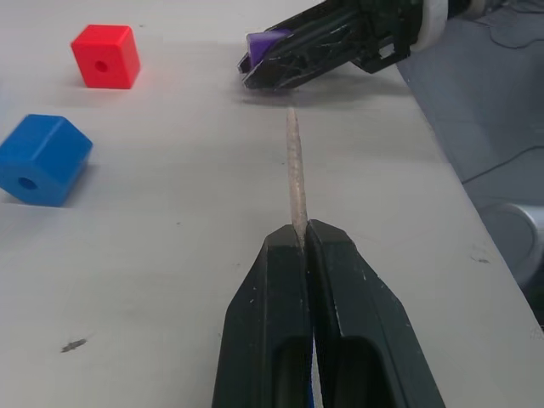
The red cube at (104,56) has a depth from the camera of 20 cm.
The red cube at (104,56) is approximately 4 cm in width.
